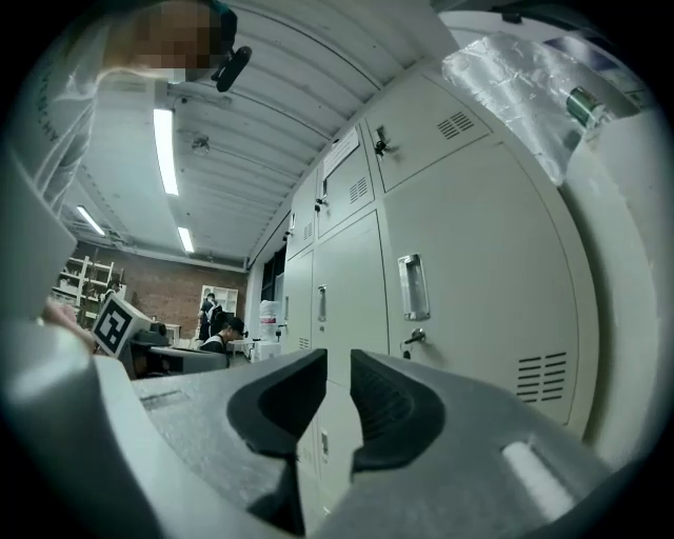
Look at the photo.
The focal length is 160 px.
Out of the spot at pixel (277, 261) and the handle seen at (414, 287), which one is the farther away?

spot at pixel (277, 261)

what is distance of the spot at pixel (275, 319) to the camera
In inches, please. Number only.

69

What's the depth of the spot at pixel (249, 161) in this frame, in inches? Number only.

63

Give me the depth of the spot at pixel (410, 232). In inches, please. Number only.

11

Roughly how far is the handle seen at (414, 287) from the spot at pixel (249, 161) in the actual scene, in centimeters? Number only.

230

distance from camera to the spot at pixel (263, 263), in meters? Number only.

4.25

